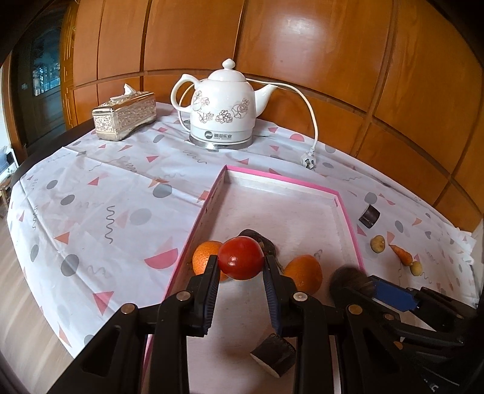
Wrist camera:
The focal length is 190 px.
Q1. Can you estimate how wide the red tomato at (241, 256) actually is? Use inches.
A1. 1.1

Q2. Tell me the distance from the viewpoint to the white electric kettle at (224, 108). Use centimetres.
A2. 31.6

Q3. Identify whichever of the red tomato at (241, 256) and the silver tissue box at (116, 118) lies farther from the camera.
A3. silver tissue box

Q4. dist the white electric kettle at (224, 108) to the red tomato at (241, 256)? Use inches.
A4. 12.1

